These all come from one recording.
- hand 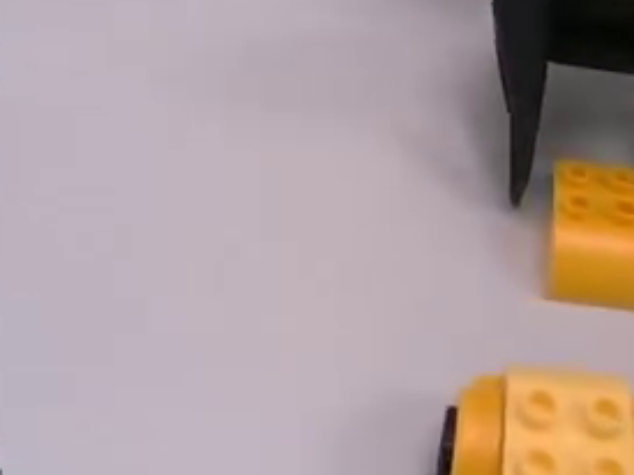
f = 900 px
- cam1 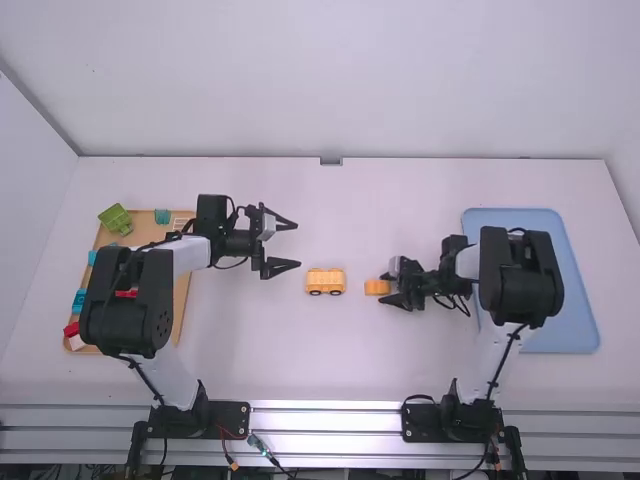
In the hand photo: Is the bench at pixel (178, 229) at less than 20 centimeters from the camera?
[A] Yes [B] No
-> B
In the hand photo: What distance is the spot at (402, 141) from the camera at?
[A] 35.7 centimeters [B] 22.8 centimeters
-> A
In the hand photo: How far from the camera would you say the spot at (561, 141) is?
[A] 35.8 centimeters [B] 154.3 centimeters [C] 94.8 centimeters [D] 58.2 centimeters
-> A
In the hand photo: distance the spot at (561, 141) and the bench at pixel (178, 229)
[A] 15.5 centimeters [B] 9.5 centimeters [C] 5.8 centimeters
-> A
